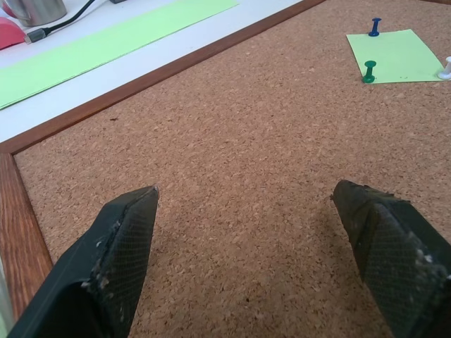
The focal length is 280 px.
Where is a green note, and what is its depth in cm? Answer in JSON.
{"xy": [403, 58], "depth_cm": 19.6}
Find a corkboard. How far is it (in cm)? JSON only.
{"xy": [246, 139], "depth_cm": 16.0}
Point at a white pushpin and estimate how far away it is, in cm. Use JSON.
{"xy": [445, 75], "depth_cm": 17.3}
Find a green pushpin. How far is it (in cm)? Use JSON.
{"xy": [368, 77], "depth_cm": 18.0}
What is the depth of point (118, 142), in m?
0.176
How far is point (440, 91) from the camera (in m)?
0.166
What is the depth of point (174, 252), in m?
0.119
